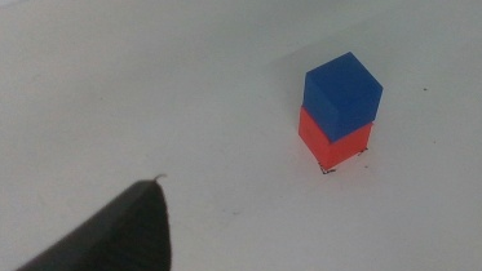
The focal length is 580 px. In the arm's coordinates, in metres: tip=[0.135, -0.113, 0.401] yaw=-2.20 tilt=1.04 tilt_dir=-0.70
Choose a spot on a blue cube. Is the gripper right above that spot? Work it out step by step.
Blue cube: pixel (344, 90)
Where the gripper would land: below the image
Gap right in the image ≈ 0.044 m
Gap up in the image ≈ 0.247 m
Image right, in the arm's axes = (cos(yaw), sin(yaw)) = (cos(-2.20), sin(-2.20)) = (-0.589, -0.808)
Image up, in the arm's axes = (-sin(yaw), cos(yaw)) = (0.808, -0.589)
Move = gap right · image right + gap up · image up = 0.044 · (-0.589, -0.808) + 0.247 · (0.808, -0.589) = (0.174, -0.181) m
New position = tip + move = (0.135, -0.113) + (0.174, -0.181) = (0.309, -0.294) m
Distance to move = √(0.174² + (-0.181)²) = 0.251 m
Lined up (within 0.02 m)? 0.251 ≥ 0.02, so no
